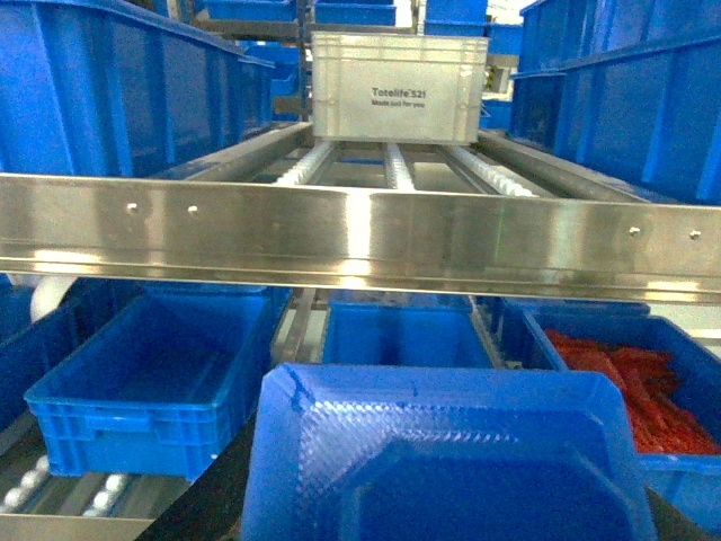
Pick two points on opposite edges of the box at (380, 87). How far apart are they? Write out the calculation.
Actual size: about 36.3 cm
Opposite edges: (314, 85), (481, 91)
Size in pixels = sqrt((481 - 314)^2 + (91 - 85)^2) = 167 px
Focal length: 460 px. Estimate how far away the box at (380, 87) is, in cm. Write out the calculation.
Depth = focal length * actual size / size in pixels = 460 * 36.3 / 167 = 100.0 cm
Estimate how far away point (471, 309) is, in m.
1.088
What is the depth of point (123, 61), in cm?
43.1
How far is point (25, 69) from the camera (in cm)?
38.2
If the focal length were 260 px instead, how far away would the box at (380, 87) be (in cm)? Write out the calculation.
Depth = focal length * actual size / size in pixels = 260 * 36.3 / 167 = 56.5 cm
